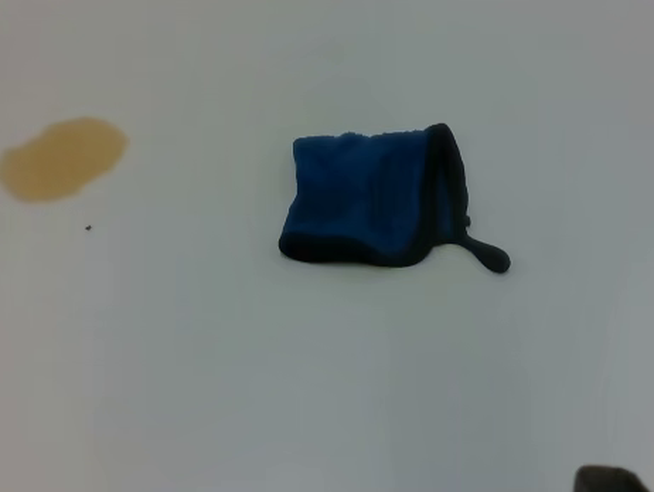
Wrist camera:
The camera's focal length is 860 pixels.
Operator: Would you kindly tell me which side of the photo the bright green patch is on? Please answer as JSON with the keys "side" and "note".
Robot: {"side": "left", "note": "The patch is tan or yellowish-brown, not bright green."}
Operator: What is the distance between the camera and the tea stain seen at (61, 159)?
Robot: 62.8 cm
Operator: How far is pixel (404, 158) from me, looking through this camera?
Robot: 59.2 cm
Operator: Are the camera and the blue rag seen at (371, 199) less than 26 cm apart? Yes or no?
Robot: no
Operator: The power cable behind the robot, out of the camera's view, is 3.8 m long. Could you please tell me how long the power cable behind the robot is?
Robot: The power cable behind the robot is 3.8 m long.
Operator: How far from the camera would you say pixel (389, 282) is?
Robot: 55.4 cm
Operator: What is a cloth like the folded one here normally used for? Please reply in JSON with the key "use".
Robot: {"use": "wiping and drying surfaces"}
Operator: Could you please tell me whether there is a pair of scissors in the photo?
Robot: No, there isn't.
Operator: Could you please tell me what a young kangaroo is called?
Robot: A joey.
